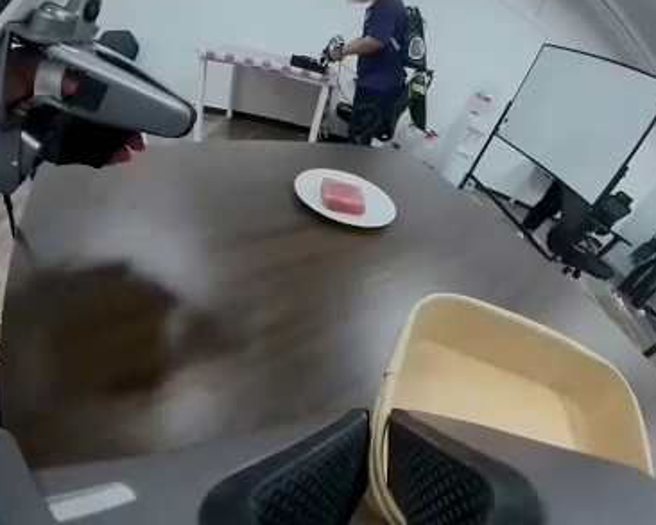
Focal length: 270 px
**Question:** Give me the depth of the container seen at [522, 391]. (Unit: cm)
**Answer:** 13.1 centimeters.

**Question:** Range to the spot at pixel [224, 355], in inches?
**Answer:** It's about 7.7 inches away.

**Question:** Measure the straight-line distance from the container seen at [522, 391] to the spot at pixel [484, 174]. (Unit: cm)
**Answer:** Around 386.3 centimeters, point to point.

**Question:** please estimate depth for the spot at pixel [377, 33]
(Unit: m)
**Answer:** The depth is 1.411 meters.

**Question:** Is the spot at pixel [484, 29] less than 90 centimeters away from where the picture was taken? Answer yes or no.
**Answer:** no

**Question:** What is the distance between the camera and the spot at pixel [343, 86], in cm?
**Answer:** Close to 258.2 centimeters.

